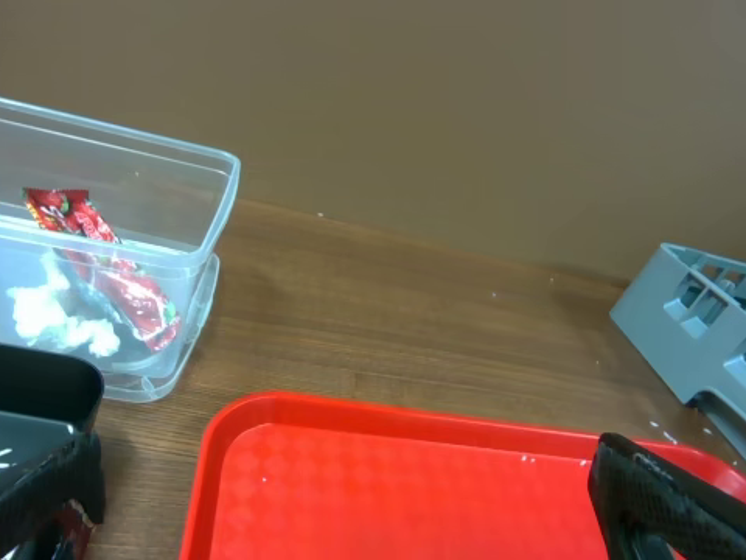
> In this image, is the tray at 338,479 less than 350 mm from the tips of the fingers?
Yep
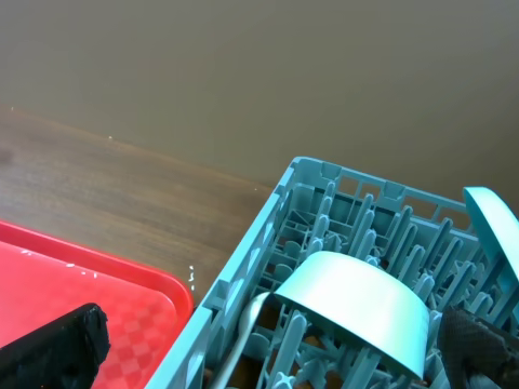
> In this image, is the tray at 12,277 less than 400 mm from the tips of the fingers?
Yep
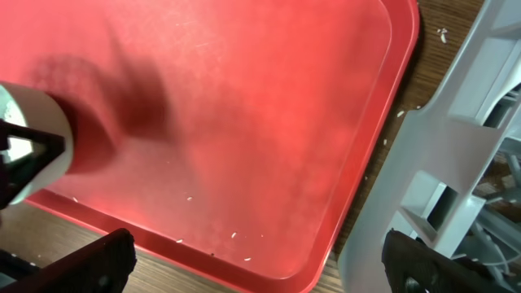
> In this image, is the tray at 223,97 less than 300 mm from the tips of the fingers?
Yep
